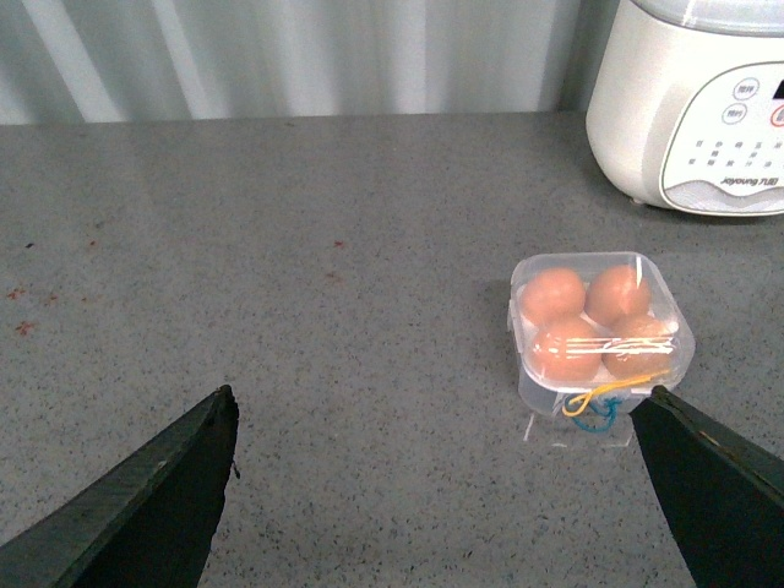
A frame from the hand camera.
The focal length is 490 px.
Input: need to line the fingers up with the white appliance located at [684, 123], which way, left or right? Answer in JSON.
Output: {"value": "right"}
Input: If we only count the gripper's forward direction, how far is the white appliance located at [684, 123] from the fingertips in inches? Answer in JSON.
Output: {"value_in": 13.1}
